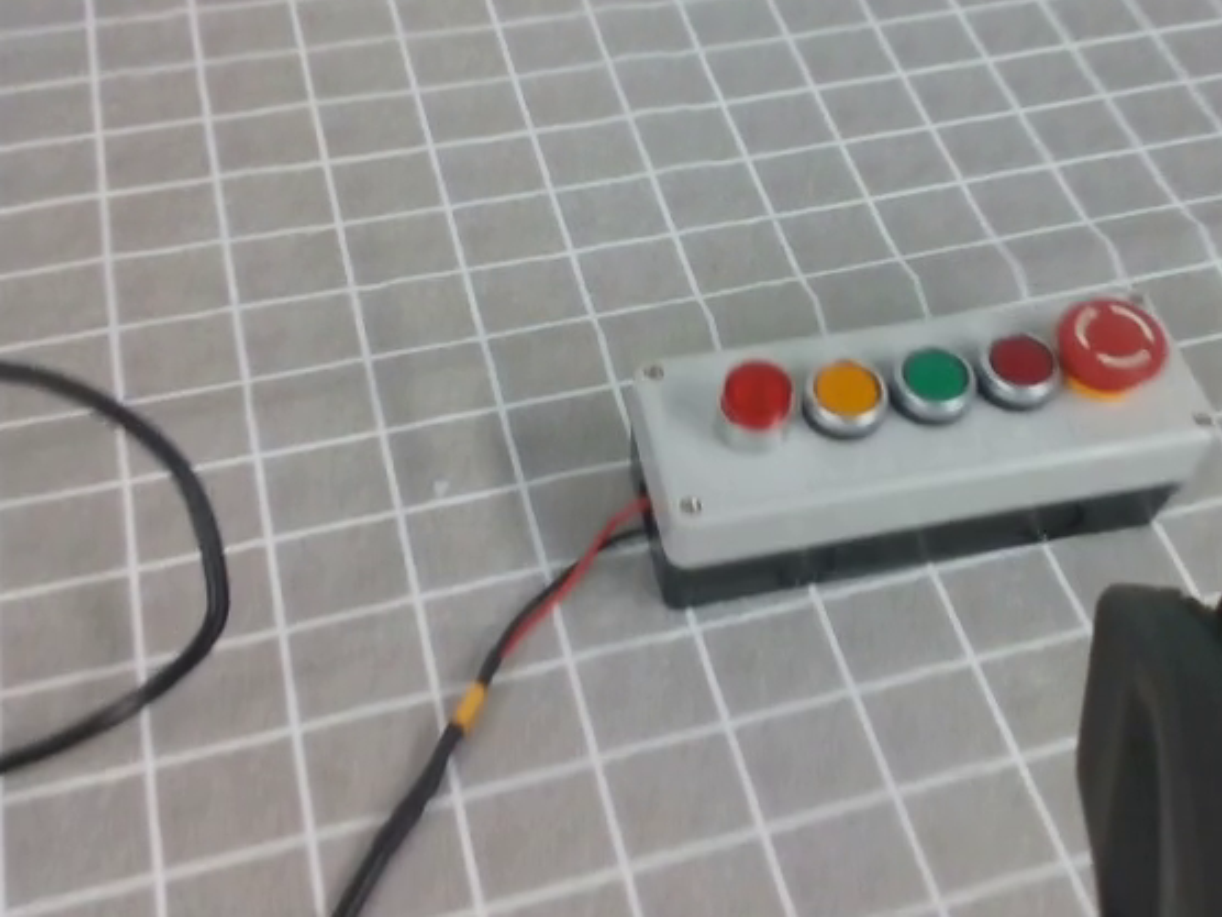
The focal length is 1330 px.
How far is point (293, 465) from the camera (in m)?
0.524
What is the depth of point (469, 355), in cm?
56.1
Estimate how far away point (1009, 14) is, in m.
0.712
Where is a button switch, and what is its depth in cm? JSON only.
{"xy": [1018, 368], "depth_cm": 46.9}
